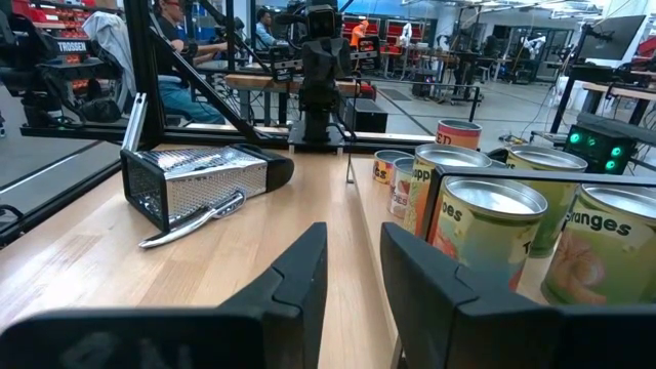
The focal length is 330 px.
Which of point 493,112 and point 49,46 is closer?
point 49,46

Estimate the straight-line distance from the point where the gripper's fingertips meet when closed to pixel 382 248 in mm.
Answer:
8

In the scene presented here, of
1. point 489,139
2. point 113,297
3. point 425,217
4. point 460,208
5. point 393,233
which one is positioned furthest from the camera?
point 489,139

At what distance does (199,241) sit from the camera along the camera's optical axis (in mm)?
408

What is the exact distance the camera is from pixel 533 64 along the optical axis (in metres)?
4.804

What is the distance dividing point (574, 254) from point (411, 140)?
57.4 centimetres

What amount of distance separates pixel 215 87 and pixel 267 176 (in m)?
1.526

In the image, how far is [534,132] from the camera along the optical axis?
3489mm

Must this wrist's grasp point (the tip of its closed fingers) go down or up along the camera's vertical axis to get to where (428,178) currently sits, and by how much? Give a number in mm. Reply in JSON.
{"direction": "up", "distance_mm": 23}

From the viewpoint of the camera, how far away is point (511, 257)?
8.65 inches

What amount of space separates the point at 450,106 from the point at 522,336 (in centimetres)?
496.3

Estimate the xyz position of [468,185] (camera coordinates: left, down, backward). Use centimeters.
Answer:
(-10.9, 0.1, -25.8)

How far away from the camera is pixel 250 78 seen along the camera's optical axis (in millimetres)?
1769

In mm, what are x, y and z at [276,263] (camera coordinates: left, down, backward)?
(11, 18, -75)

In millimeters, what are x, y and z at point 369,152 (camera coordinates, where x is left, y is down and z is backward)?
(-94, -71, -750)

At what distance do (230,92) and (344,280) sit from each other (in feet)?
5.802

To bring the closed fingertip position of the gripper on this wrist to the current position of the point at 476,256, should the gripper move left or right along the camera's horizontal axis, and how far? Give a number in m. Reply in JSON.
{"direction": "right", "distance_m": 0.090}

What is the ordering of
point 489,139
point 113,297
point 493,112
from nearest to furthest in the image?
point 113,297
point 489,139
point 493,112

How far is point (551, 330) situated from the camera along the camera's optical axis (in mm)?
38

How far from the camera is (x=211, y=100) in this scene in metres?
0.703

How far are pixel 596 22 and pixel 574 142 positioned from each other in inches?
56.22

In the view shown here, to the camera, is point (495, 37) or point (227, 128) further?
point (495, 37)

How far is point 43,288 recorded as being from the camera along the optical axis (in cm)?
31.9

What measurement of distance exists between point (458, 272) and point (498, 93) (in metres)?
5.622

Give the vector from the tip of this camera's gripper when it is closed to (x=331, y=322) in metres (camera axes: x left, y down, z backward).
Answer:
(0.007, 0.107, -0.195)

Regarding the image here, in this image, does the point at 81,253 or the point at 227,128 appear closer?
the point at 81,253

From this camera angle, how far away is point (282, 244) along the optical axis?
41.5 cm
